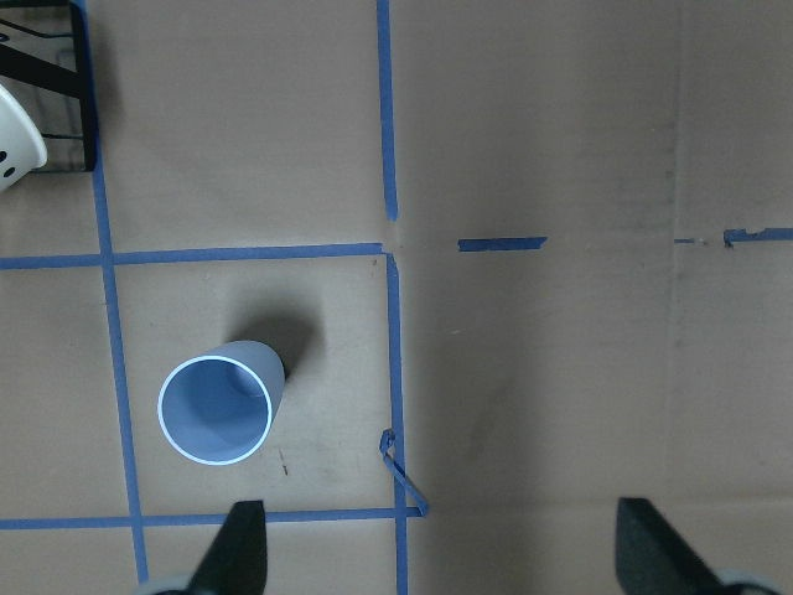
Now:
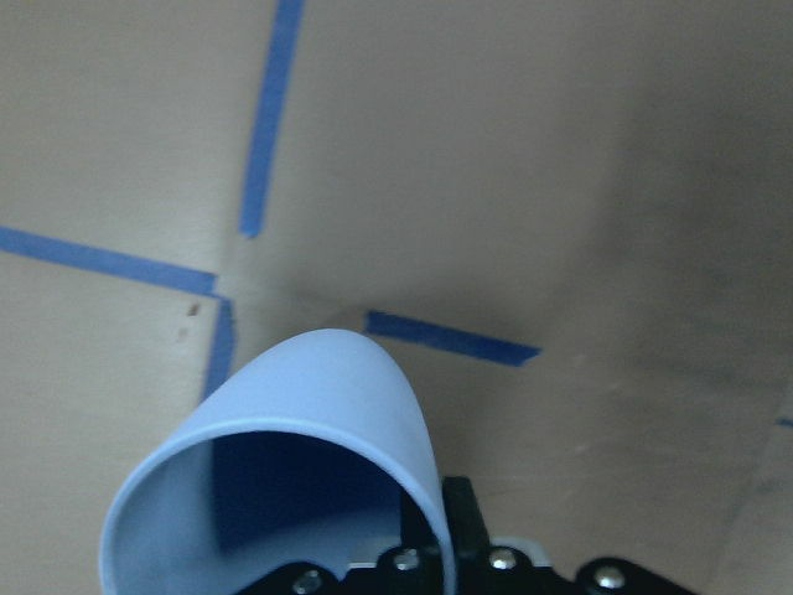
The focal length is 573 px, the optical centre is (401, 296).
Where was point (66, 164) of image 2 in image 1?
[299, 208]
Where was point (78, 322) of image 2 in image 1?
[319, 284]
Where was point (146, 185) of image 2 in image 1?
[339, 208]
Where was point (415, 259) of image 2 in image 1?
[475, 209]
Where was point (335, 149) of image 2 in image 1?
[424, 167]
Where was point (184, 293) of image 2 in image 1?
[367, 256]
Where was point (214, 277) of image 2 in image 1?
[380, 243]
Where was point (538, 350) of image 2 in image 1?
[545, 237]
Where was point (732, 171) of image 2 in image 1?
[613, 126]
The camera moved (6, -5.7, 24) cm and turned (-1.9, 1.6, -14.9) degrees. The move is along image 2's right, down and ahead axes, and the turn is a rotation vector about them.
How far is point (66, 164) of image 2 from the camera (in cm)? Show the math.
In image 1: (299, 208)
Lens distortion: small
Corrected for the turn = (299, 208) rotated by (1.9, -1.6, 14.9) degrees = (311, 163)
Parallax in x = 311 − 66 = 245 px
Pixels from centre = 311 − 401 = -90 px
Depth = (focal length × move right − pixels from centre × move ahead) ÷ parallax = (573 × 6 − (-90) × 24) ÷ 245 = (3438 − (-2160)) ÷ 245 = 5598 ÷ 245 = 22.8 cm
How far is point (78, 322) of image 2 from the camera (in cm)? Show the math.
In image 1: (319, 284)
Lens distortion: small
Corrected for the turn = (319, 284) rotated by (1.9, -1.6, 14.9) degrees = (311, 242)
Parallax in x = 311 − 78 = 233 px
Pixels from centre = 311 − 401 = -90 px
Depth = (focal length × move right − pixels from centre × move ahead) ÷ parallax = (573 × 6 − (-90) × 24) ÷ 233 = (3438 − (-2160)) ÷ 233 = 5598 ÷ 233 = 24.0 cm
